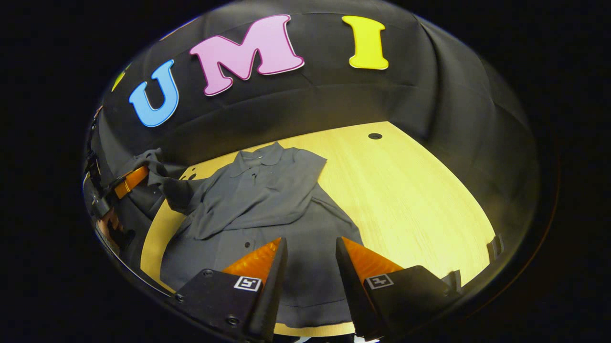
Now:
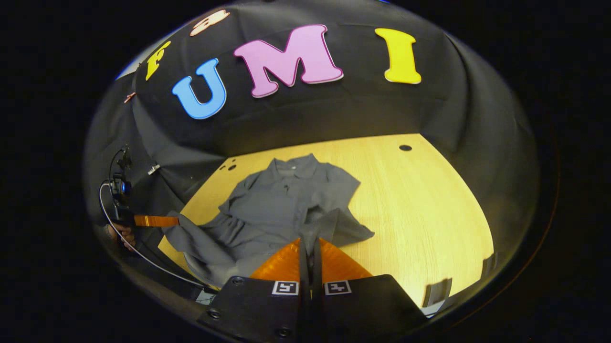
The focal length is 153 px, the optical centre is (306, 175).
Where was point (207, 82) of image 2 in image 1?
[160, 85]
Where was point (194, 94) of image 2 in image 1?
[147, 100]
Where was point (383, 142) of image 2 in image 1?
[350, 132]
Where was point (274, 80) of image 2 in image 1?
[228, 75]
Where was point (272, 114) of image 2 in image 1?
[228, 112]
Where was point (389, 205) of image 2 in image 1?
[371, 200]
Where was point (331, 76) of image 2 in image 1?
[290, 66]
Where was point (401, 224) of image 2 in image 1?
[390, 220]
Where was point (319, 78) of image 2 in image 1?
[277, 68]
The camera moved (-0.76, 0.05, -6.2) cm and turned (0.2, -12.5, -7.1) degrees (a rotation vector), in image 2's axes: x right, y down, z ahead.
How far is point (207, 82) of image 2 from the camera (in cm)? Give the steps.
Same point in image 1: (160, 85)
Lens distortion: too large to triangulate
Estimated depth ≈ 43.9 cm
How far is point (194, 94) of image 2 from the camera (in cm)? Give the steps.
Same point in image 1: (147, 100)
Lens distortion: too large to triangulate
Estimated depth ≈ 47.1 cm
